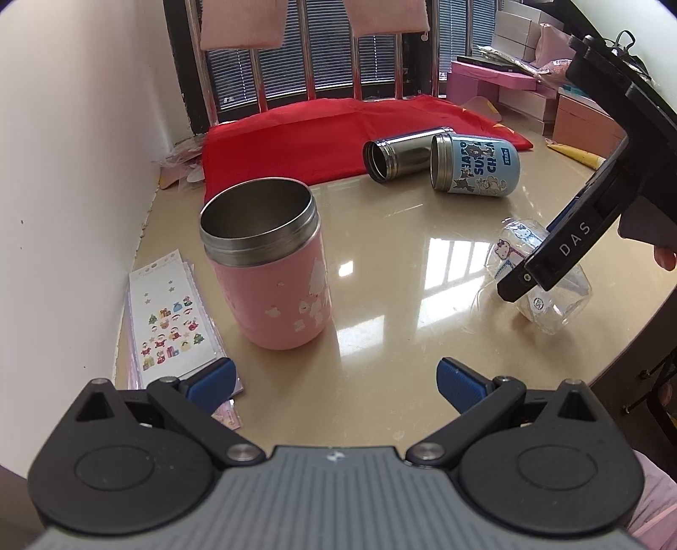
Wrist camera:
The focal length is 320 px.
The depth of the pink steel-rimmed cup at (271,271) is 0.185 m.
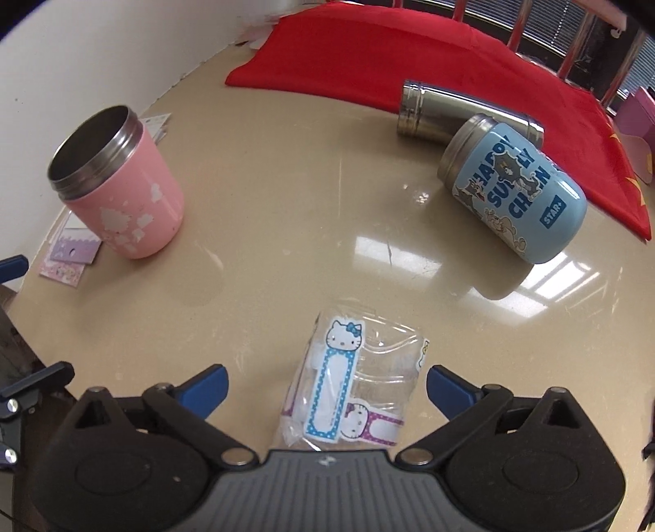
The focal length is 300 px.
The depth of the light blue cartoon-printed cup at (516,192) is 0.175 m.
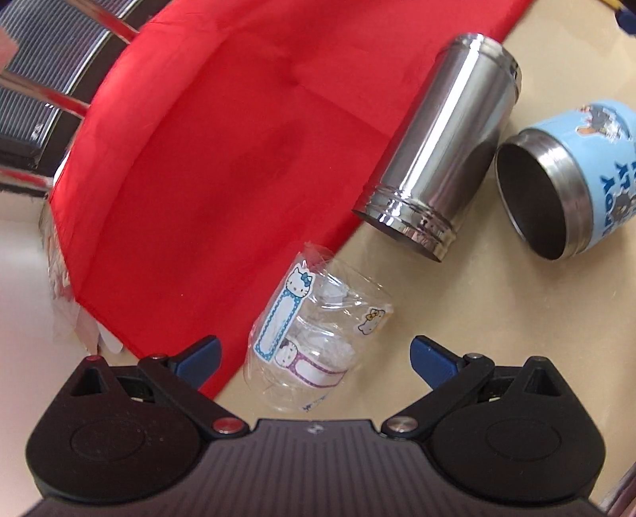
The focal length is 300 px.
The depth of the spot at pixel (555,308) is 0.158 m.
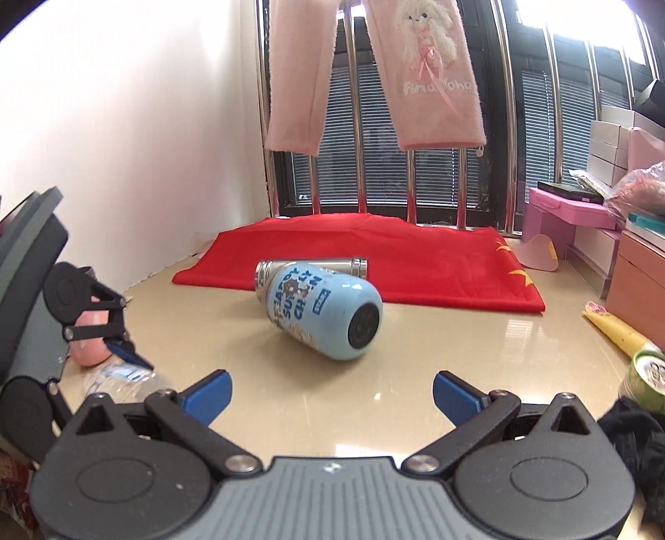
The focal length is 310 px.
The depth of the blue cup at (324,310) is 0.269 m.
